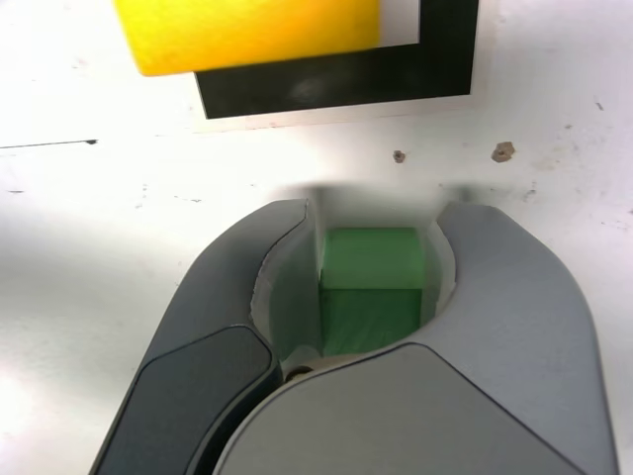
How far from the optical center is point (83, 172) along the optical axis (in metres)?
0.17

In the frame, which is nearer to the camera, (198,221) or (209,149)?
(209,149)

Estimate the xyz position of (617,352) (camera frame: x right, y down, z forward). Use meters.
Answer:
(0.153, 0.058, 0.192)

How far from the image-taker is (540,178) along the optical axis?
148mm

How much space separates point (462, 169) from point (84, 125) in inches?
5.99

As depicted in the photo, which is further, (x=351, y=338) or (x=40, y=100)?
(x=40, y=100)

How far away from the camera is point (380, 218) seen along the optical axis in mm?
165

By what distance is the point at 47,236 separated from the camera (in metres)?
0.19

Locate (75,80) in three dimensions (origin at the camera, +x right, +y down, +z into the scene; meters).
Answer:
(-0.091, -0.060, 0.146)

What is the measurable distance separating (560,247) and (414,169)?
0.07 meters

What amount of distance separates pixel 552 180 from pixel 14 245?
0.828ft

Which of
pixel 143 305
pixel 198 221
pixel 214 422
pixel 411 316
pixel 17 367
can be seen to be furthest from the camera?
pixel 17 367

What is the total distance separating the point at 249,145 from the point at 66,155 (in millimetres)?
81

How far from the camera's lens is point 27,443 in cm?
32.3

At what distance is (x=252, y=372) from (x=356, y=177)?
10.5cm

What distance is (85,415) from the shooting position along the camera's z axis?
28.6 cm

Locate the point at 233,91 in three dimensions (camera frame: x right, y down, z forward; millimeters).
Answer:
(-29, -54, 142)

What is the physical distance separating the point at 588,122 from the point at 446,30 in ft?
0.20

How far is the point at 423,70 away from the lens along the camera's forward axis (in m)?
0.13

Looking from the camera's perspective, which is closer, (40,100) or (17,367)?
(40,100)

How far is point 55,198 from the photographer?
17.7 centimetres

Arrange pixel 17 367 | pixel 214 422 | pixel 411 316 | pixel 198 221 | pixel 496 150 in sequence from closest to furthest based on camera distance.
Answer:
pixel 214 422 < pixel 411 316 < pixel 496 150 < pixel 198 221 < pixel 17 367

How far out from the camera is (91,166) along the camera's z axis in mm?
166
